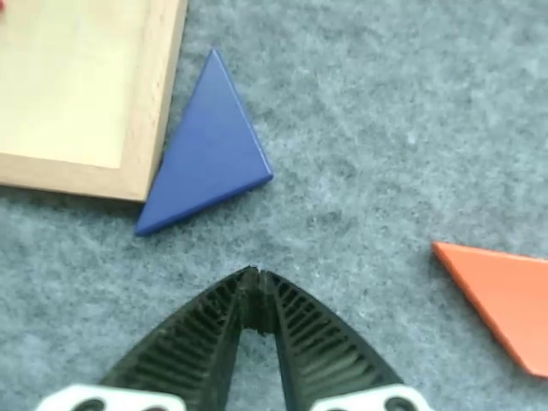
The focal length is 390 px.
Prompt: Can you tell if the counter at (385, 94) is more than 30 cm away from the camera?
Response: no

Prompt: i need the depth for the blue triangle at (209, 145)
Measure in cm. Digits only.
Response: 12.4

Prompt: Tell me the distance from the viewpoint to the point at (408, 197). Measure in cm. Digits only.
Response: 13.2

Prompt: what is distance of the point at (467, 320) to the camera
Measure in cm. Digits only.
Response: 12.8

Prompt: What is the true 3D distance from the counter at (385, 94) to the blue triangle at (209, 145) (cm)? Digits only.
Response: 6.4

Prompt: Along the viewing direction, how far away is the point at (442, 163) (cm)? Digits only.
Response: 13.4

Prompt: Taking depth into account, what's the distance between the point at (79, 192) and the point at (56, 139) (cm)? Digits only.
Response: 2.3

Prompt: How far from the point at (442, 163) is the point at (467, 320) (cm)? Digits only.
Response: 5.3

